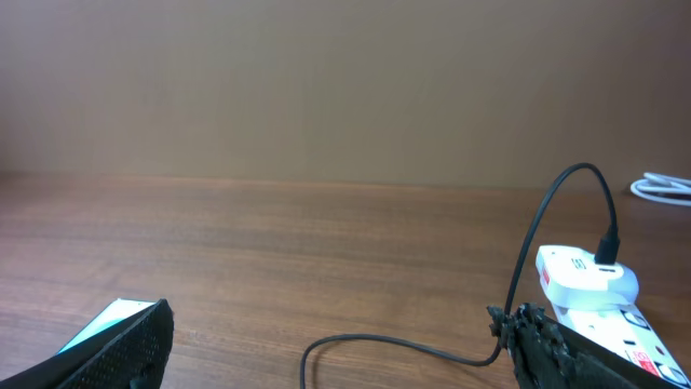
Taking the spot at (286, 357) as the reference, how far behind it is the spot at (31, 138) in depth? Roughly is fine. Say it as you would aloud. forty-seven centimetres
Depth estimate for the spot at (430, 141), please. Roughly is fine. Say it as you would aloud. sixty centimetres
The spot at (173, 286) is how far from the spot at (591, 91)? Roughly is fine. Say it as you would aloud. sixty-four centimetres
